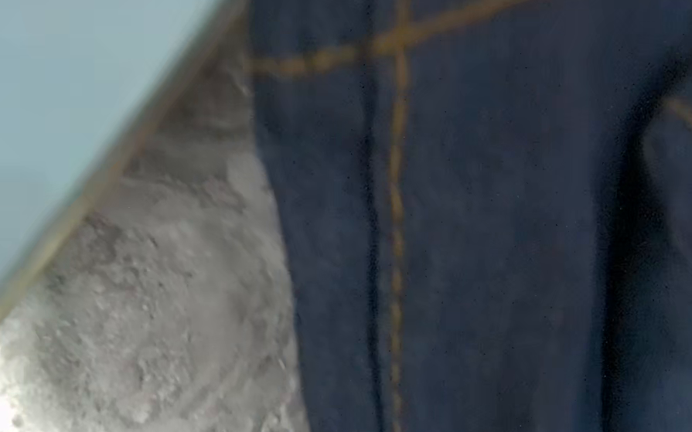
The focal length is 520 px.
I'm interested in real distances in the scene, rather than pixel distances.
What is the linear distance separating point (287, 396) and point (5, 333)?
0.218 feet

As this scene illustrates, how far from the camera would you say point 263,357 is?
11.9 cm

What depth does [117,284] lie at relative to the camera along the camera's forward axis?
10.4 centimetres

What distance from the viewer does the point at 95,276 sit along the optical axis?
102mm

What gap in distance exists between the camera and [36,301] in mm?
97

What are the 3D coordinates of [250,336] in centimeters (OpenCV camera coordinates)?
(-2.3, 2.6, 11.7)

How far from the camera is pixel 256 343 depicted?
11.8 centimetres

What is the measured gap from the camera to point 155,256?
10.6 centimetres

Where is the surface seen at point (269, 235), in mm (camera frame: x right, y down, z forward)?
(-18, 4, 116)

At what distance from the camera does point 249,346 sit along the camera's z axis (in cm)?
11.7

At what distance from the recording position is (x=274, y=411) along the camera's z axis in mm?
122

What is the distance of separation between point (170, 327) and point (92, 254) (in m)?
0.023

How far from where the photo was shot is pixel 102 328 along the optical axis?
10.4cm

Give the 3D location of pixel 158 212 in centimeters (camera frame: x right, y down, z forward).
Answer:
(-4.0, -0.1, 10.5)
